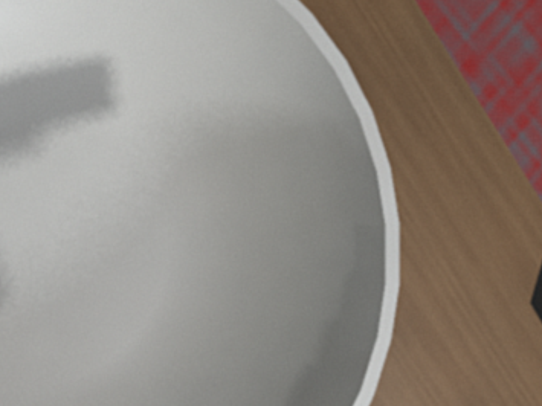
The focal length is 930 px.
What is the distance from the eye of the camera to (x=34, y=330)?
0.586ft

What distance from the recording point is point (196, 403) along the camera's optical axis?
18.9cm

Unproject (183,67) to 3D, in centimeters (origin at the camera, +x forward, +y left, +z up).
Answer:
(18.5, 1.7, 2.7)

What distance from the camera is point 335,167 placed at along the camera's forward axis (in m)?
0.187

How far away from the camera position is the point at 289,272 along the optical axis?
0.193 meters

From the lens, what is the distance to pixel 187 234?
192 millimetres

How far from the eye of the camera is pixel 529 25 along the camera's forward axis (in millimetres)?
236

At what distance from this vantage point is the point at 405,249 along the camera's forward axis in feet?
0.720

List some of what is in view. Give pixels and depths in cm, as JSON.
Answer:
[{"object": "bowl", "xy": [38, 225], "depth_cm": 17.9}]

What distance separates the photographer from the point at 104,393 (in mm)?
185
